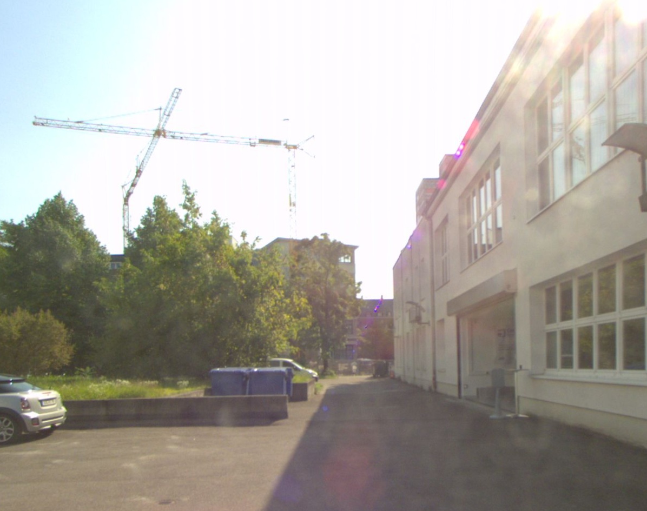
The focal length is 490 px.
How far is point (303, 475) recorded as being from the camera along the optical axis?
6619 millimetres

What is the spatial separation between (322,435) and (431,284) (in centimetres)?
1469

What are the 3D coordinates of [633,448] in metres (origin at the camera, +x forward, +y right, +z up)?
(6.99, 4.85, -2.94)

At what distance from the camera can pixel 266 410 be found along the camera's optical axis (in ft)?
37.7

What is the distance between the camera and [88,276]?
34635 mm

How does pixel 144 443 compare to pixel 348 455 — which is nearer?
pixel 348 455

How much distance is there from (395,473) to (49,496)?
460 cm

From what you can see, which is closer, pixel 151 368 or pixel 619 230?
pixel 619 230

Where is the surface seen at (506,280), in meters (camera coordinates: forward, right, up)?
(12.48, 4.67, -0.67)

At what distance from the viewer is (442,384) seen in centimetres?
2133

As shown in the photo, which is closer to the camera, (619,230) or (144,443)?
(619,230)

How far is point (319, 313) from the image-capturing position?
158 feet

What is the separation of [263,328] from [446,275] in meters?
8.44

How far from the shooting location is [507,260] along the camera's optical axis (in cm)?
1332

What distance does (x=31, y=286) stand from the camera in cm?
3213

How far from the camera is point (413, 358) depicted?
28374 millimetres

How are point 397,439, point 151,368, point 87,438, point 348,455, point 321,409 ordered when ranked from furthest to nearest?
point 151,368
point 321,409
point 87,438
point 397,439
point 348,455

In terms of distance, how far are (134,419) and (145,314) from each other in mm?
9833

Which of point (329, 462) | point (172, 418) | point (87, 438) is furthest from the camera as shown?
point (172, 418)

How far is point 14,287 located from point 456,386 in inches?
1123

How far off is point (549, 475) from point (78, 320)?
34.2 m

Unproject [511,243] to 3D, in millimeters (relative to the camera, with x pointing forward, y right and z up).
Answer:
(12952, 4897, 251)

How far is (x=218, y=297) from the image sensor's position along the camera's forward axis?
20526mm
